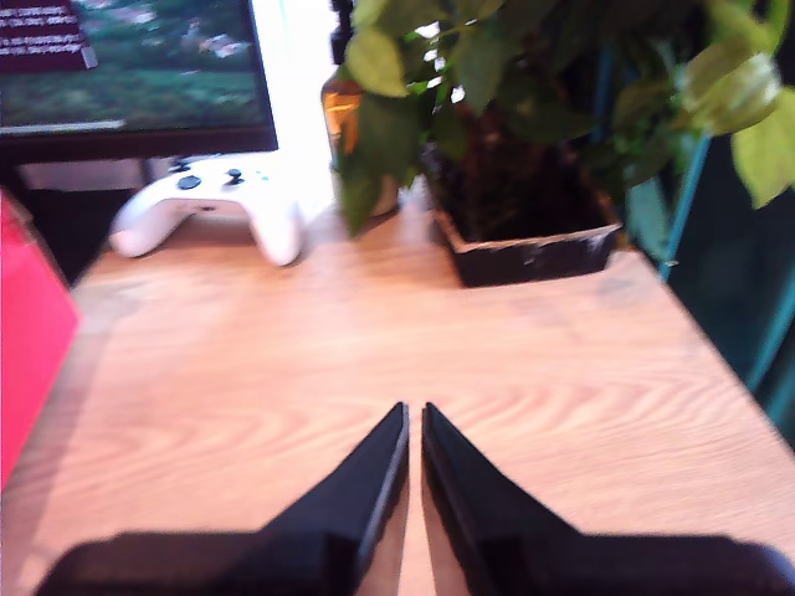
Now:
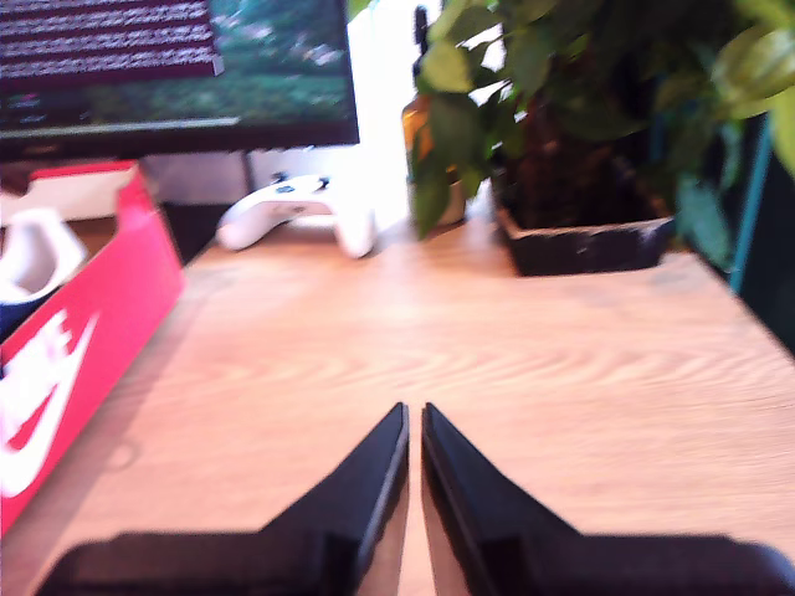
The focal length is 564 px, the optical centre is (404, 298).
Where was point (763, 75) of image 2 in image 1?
[738, 106]
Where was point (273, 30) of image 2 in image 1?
[157, 15]
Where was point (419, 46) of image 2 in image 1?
[337, 14]
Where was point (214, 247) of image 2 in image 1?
[108, 255]
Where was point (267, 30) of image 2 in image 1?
[149, 14]
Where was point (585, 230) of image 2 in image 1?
[534, 241]
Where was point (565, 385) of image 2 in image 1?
[524, 434]
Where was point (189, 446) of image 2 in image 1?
hidden
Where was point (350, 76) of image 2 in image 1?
[262, 71]
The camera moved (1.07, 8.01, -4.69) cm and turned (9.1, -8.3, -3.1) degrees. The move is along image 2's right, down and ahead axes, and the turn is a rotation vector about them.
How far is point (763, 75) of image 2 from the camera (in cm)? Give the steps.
Same point in image 1: (738, 106)
Lens distortion: small
With the camera's turn undone = (738, 106) rotated by (-9.1, 8.3, 3.1) degrees = (851, 209)
Shift in y = 209 - 75 = 134 px
Pixels from centre = 209 - 298 = -89 px
Depth = (focal length × move down - pixels from centre × move ahead) / shift = (564 × 8.01 - (-89) × (-4.69)) / 134 = (4517.64 - 417.41) / 134 = 4100.23 / 134 = 30.6 cm
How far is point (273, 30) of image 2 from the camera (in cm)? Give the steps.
Same point in image 1: (157, 15)
Lens distortion: small
With the camera's turn undone = (157, 15) rotated by (-9.1, 8.3, 3.1) degrees = (273, 121)
Shift in y = 121 - 30 = 91 px
Pixels from centre = 121 - 298 = -177 px
Depth = (focal length × move down - pixels from centre × move ahead) / shift = (564 × 8.01 - (-177) × (-4.69)) / 91 = (4517.64 - 830.13) / 91 = 3687.51 / 91 = 40.5 cm
